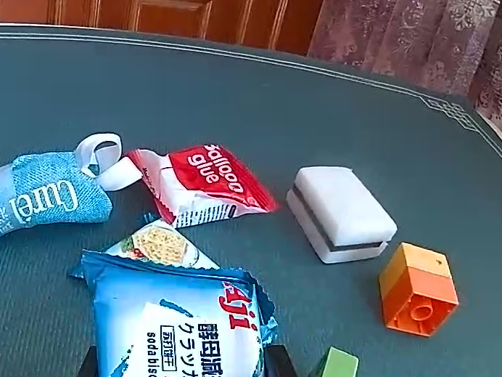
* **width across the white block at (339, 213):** 69 mm
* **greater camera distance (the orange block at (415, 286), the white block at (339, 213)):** the white block
